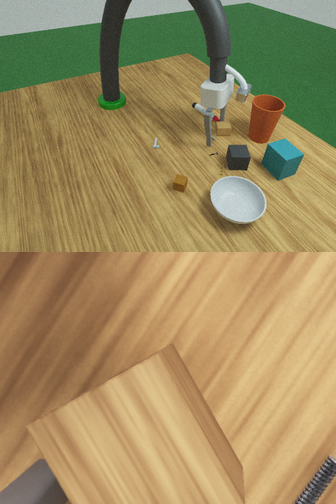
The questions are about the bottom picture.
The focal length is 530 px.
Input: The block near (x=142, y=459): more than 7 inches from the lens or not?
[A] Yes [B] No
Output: B
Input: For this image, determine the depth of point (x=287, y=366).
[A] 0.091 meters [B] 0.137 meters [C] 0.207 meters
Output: B
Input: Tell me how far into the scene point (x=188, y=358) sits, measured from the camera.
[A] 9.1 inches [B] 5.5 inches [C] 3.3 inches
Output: B
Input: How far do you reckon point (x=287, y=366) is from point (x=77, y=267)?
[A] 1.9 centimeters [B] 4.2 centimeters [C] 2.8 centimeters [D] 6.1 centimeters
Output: D
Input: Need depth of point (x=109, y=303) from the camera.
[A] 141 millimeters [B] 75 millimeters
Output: A
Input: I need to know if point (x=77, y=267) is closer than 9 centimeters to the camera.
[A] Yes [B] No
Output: B
